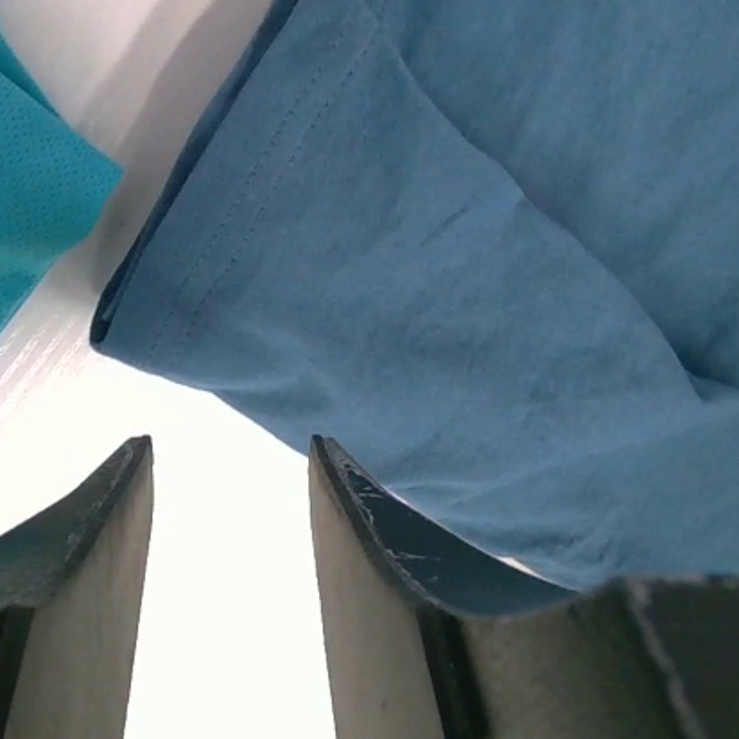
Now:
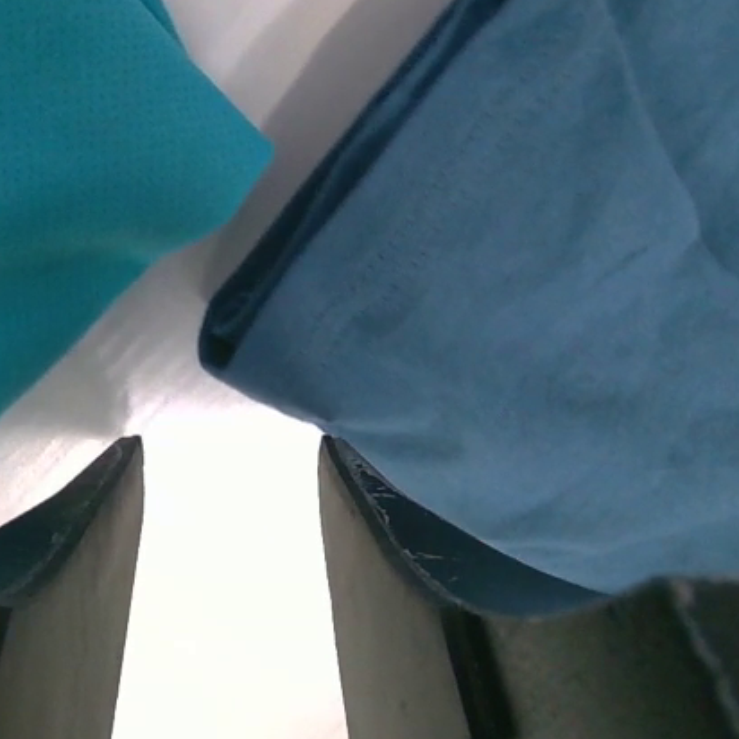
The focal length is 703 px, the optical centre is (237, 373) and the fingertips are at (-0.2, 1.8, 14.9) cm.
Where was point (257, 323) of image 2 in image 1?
[122, 304]
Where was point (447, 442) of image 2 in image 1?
[316, 394]
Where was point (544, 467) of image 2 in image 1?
[410, 410]
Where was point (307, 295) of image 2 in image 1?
[162, 275]
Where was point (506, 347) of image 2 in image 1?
[351, 305]
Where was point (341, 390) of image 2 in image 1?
[210, 355]
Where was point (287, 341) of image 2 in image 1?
[153, 316]
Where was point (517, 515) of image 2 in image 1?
[399, 457]
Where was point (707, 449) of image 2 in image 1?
[569, 384]
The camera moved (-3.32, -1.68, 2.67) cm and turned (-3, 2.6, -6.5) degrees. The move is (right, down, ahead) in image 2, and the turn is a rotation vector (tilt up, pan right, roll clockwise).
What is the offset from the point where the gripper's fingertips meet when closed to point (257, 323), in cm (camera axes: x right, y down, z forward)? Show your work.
In image 1: (122, 304)
Lens distortion: small
With the camera's turn undone = (122, 304) rotated by (3, -2.6, 6.5) degrees = (99, 251)
Shift in x = 99 − 257 = -158 px
Pixels from centre = 99 − 237 = -138 px
Depth = (focal length × move right − pixels from centre × move ahead) ÷ shift = (703 × (-3.32) − (-138) × 2.67) ÷ (-158) = (-2333.96 − (-368.46)) ÷ (-158) = -1965.5 ÷ (-158) = 12.4 cm
Right of the camera = (x − centre x) × depth ÷ focal length = (257 − 237) × 12.4 ÷ 703 = 0.4 cm
Down from the camera = (y − centre y) × depth ÷ focal length = (323 − 373) × 12.4 ÷ 703 = -0.9 cm
Offset = (right, down, depth) − fingertips = (0.4, -0.9, 12.4) − (-0.2, 1.8, 14.9) = (0.6, -2.7, -2.5) cm
Would the fingertips close on that exact spot? no
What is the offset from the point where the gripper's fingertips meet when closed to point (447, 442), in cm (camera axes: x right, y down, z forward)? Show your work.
In image 1: (316, 394)
Lens distortion: small
With the camera's turn undone = (316, 394) rotated by (3, -2.6, 6.5) degrees = (283, 364)
Shift in x = 283 − 447 = -164 px
Pixels from centre = 283 − 237 = 46 px
Depth = (focal length × move right − pixels from centre × move ahead) ÷ shift = (703 × (-3.32) − 46 × 2.67) ÷ (-164) = (-2333.96 − 122.82) ÷ (-164) = -2456.78 ÷ (-164) = 15.0 cm
Right of the camera = (x − centre x) × depth ÷ focal length = (447 − 237) × 15.0 ÷ 703 = 4.5 cm
Down from the camera = (y − centre y) × depth ÷ focal length = (442 − 373) × 15.0 ÷ 703 = 1.5 cm
Offset = (right, down, depth) − fingertips = (4.5, 1.5, 15.0) − (-0.2, 1.8, 14.9) = (4.7, -0.3, 0.1) cm
Would the fingertips close on that exact spot? maybe
